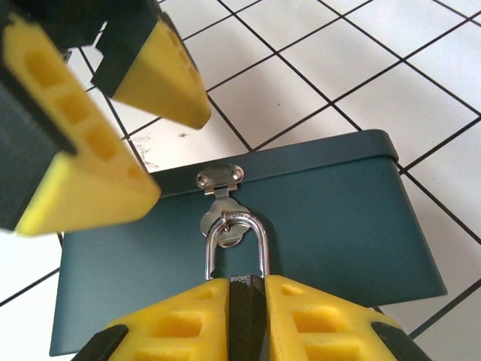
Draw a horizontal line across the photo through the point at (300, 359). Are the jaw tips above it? yes
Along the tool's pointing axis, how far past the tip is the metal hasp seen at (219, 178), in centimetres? 5.6 cm
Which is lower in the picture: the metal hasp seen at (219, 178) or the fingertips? the fingertips
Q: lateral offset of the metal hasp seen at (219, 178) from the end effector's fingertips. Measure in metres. left: 0.012 m
